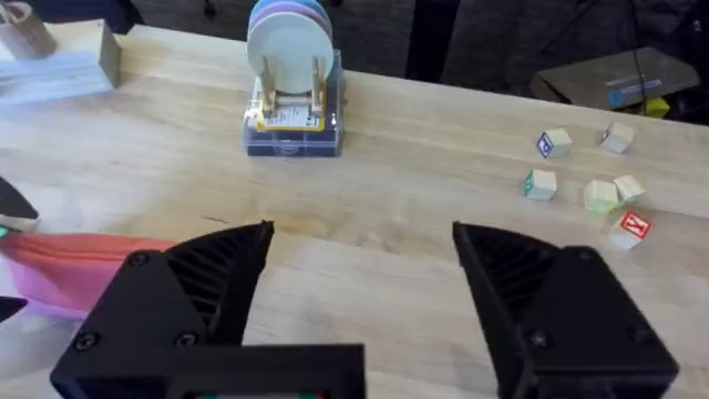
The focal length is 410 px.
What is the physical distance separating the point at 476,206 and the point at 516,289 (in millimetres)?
424

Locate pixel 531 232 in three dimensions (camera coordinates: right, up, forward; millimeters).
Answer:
(221, -49, 522)

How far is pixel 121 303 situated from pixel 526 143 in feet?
1.937

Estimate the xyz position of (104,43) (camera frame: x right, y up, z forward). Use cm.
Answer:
(-39.8, 23.5, 63.1)

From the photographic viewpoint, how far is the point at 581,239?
0.518m

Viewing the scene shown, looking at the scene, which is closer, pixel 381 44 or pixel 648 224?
pixel 648 224

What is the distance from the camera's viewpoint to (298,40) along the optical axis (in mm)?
526

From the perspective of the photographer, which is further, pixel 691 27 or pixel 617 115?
pixel 691 27

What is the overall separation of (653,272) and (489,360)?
0.244 m

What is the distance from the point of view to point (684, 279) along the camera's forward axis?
0.492 metres

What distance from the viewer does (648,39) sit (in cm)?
216.5

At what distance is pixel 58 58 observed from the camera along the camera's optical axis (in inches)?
23.75

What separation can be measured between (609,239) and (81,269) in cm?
60.2

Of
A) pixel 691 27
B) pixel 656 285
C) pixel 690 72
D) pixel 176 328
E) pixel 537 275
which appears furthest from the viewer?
pixel 691 27

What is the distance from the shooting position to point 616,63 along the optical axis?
6.114 feet

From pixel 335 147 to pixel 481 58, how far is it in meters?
1.763

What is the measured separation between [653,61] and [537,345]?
2.315 metres

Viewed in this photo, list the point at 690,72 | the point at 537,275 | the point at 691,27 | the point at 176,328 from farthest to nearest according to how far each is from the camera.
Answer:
the point at 691,27, the point at 690,72, the point at 537,275, the point at 176,328

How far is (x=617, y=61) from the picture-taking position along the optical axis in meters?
1.873

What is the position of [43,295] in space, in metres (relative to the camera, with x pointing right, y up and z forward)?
(-0.322, -0.103, 0.412)

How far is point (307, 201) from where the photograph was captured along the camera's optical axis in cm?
53.7

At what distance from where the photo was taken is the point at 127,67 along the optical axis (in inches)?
26.42
